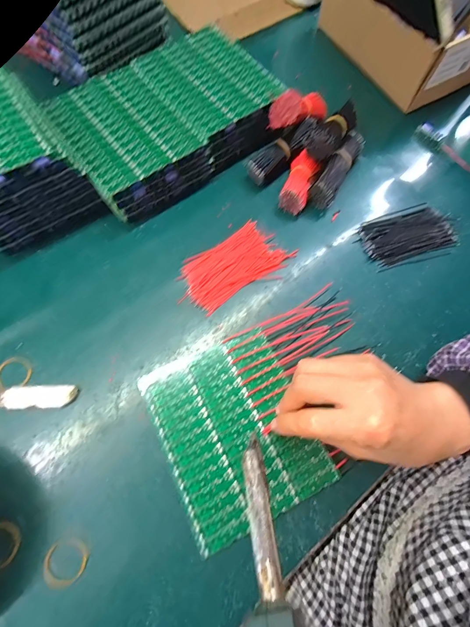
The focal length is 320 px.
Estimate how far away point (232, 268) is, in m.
0.337
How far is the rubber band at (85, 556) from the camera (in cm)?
24.6
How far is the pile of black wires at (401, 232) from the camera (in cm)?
36.8
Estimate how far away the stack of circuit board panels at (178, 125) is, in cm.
38.5
